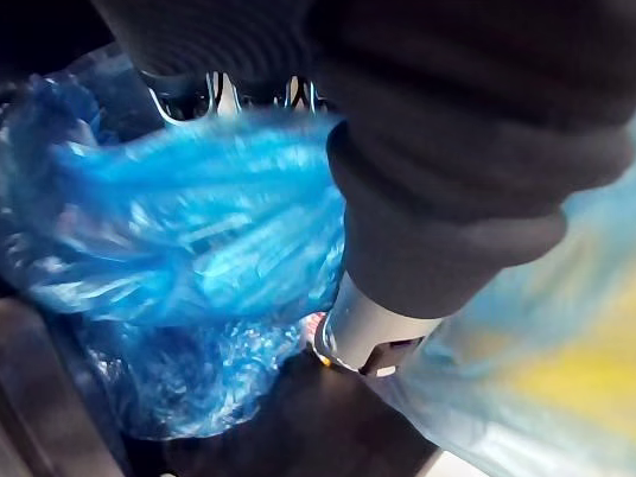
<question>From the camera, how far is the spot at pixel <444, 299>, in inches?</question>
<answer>It's about 4.0 inches away.</answer>
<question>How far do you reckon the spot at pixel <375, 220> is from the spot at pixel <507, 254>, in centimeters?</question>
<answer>The distance is about 3.6 centimeters.</answer>
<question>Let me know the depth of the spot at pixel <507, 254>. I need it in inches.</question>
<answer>Roughly 3.6 inches from the viewpoint.</answer>
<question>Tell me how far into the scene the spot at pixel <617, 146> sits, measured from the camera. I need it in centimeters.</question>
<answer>About 5.7 centimeters from the camera.</answer>
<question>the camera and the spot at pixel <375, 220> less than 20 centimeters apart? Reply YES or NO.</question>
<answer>YES</answer>
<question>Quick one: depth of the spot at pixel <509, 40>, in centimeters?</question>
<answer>That's 7.1 centimeters.</answer>
